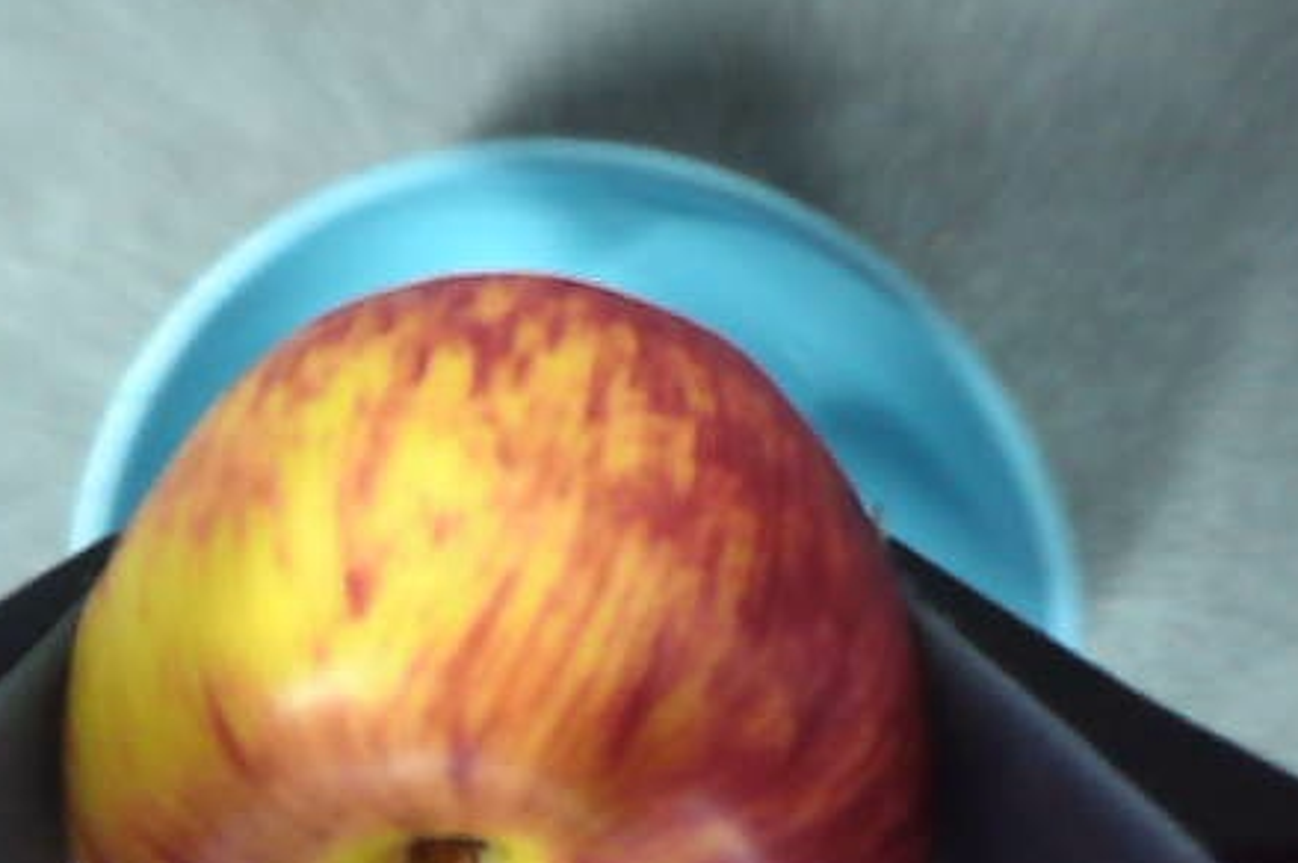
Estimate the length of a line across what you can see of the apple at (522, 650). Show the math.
Actual size ≈ 6.3 cm
Edge pixels: (75, 650), (915, 650)
Size in the image = 915 - 75 = 840 px
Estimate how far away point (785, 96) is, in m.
0.199
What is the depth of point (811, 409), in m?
0.185
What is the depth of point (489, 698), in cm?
8.3
